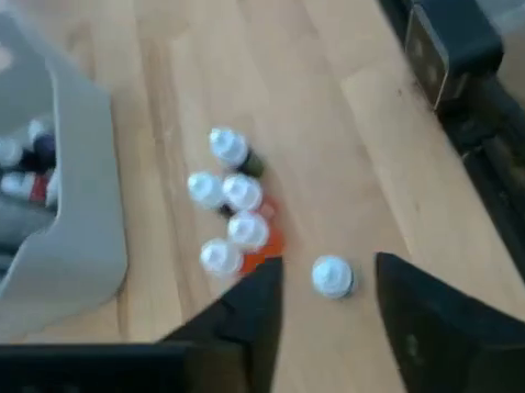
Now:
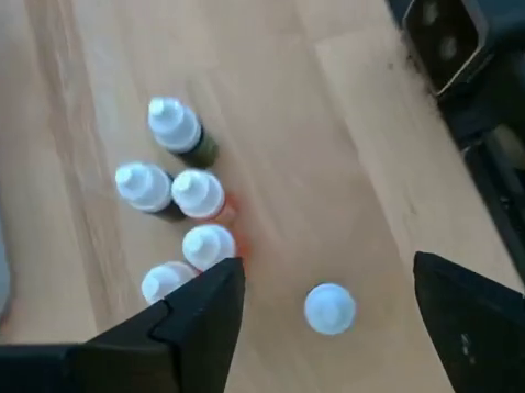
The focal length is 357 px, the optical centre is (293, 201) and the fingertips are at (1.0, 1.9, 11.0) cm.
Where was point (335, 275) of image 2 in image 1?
[348, 257]
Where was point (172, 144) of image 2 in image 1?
[227, 161]
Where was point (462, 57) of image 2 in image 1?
[440, 82]
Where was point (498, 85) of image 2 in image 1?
[475, 99]
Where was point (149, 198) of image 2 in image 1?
[210, 199]
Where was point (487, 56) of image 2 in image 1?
[460, 78]
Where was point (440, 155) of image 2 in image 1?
[442, 160]
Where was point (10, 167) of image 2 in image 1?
[129, 185]
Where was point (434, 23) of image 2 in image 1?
[422, 55]
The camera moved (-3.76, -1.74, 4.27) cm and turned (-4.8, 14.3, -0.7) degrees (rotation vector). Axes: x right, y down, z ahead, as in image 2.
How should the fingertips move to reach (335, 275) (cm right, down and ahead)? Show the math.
Same point in image 1: (348, 257)
Lens distortion: small
With the camera's turn undone = (348, 257) rotated by (4.8, -14.3, 0.7) degrees = (258, 226)
Shift in x = 258 - 335 = -77 px
Pixels from centre = 258 - 293 = -35 px
Depth = (focal length × move right - pixels from centre × move ahead) / shift = (357 × (-3.76) - (-35) × 4.27) / (-77) = (-1342.32 - (-149.45)) / (-77) = -1192.87 / (-77) = 15.5 cm
Right of the camera = (x - centre x) × depth / focal length = (335 - 293) × 15.5 / 357 = 1.8 cm
Down from the camera = (y - centre y) × depth / focal length = (275 - 201) × 15.5 / 357 = 3.2 cm
Offset = (right, down, depth) - fingertips = (1.8, 3.2, 15.5) - (1.0, 1.9, 11.0) = (0.8, 1.3, 4.5) cm
Between the fingers? no
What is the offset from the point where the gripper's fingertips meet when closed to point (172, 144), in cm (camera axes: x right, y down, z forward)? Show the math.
Same point in image 1: (227, 161)
Lens distortion: small
With the camera's turn undone = (227, 161) rotated by (4.8, -14.3, 0.7) degrees = (127, 124)
Shift in x = 127 - 172 = -45 px
Pixels from centre = 127 - 293 = -166 px
Depth = (focal length × move right - pixels from centre × move ahead) / shift = (357 × (-3.76) - (-166) × 4.27) / (-45) = (-1342.32 - (-708.82)) / (-45) = -633.5 / (-45) = 14.1 cm
Right of the camera = (x - centre x) × depth / focal length = (172 - 293) × 14.1 / 357 = -4.8 cm
Down from the camera = (y - centre y) × depth / focal length = (144 - 201) × 14.1 / 357 = -2.3 cm
Offset = (right, down, depth) - fingertips = (-4.8, -2.3, 14.1) - (1.0, 1.9, 11.0) = (-5.8, -4.2, 3.1) cm
Between the fingers? no
